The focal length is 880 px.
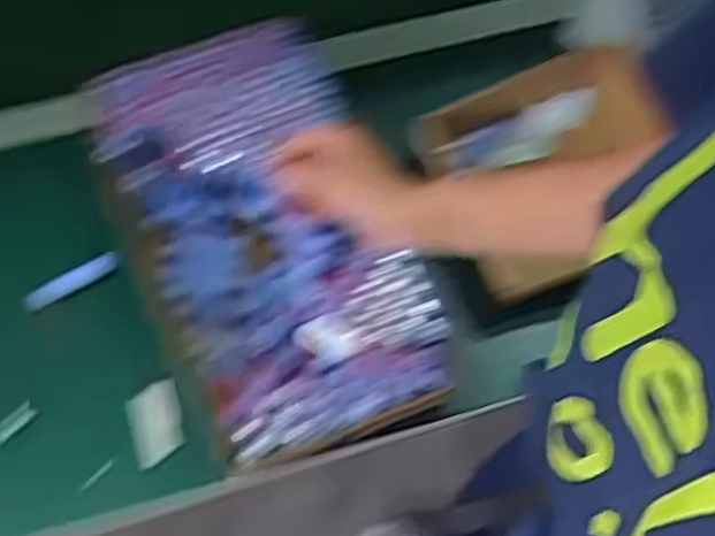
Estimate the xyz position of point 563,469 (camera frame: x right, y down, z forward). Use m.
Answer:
(0.114, 0.112, 0.494)

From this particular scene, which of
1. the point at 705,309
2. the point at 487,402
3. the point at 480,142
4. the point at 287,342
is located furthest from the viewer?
the point at 480,142

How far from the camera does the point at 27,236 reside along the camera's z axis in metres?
0.84

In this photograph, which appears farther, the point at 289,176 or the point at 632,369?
the point at 289,176

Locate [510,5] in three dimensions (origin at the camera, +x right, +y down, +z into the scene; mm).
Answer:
(191, -329, 1112)

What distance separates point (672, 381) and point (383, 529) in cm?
112.2

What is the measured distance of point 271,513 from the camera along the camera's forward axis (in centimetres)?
154.7

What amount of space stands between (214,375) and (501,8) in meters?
0.61

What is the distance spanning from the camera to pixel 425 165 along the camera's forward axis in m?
0.94

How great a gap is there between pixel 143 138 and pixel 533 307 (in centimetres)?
42.1

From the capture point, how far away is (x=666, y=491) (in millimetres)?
391

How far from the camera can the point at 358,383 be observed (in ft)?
2.52

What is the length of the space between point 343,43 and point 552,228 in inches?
19.04

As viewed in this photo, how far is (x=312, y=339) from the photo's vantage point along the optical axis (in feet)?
2.56

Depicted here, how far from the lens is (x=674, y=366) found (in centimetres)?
41.1

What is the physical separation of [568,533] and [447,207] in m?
0.25

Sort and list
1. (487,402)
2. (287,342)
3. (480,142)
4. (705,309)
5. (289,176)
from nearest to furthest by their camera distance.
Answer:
(705,309)
(289,176)
(287,342)
(487,402)
(480,142)

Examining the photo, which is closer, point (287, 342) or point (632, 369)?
point (632, 369)

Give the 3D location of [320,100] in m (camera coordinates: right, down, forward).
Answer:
(-0.038, -0.173, 0.911)

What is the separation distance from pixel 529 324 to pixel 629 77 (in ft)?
0.93

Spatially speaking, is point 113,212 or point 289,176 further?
point 113,212

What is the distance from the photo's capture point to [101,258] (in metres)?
0.84

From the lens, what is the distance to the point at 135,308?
0.85m
